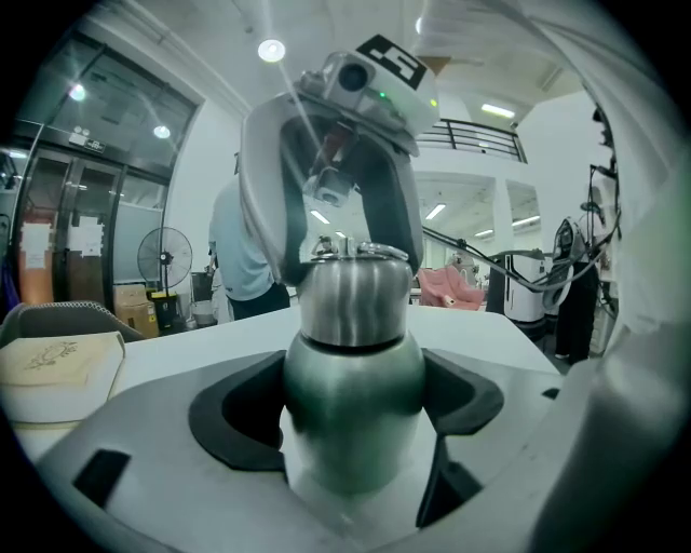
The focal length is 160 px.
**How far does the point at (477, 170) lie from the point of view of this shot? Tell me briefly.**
The camera is separated from the point at (477, 170) by 2.58 metres.

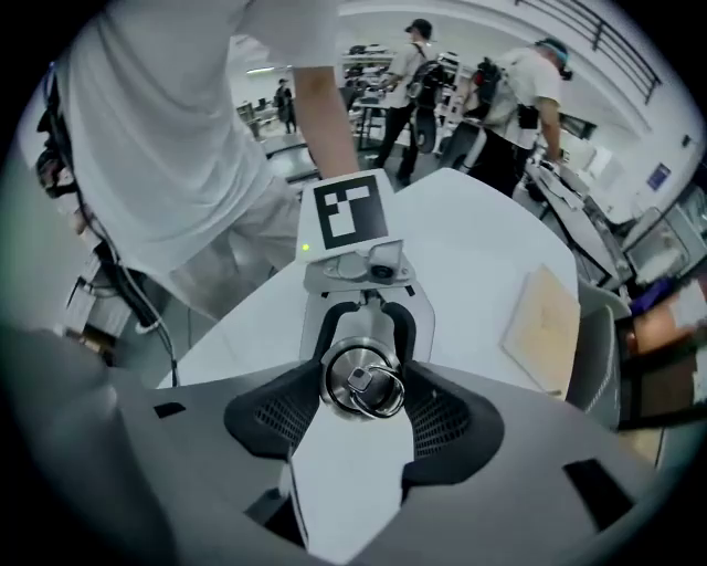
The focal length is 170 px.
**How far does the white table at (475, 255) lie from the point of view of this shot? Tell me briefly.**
The camera is separated from the white table at (475, 255) by 0.31 metres.

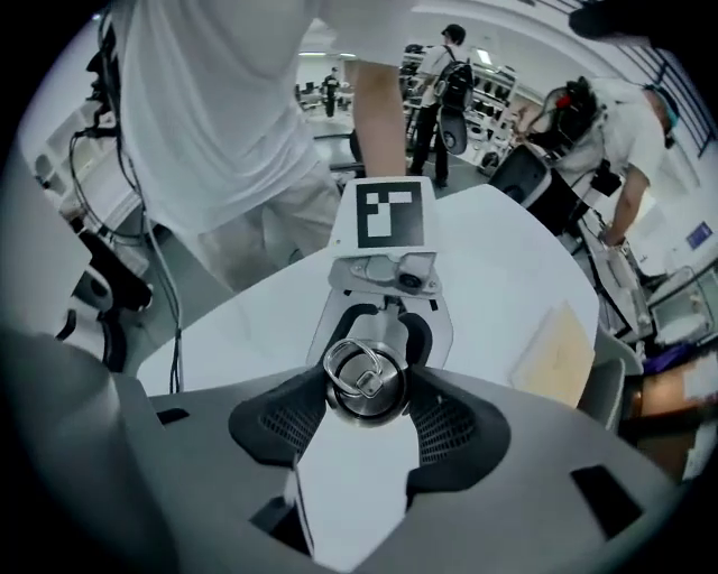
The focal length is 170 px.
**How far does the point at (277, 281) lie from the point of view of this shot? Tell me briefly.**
The camera is separated from the point at (277, 281) by 0.29 metres.

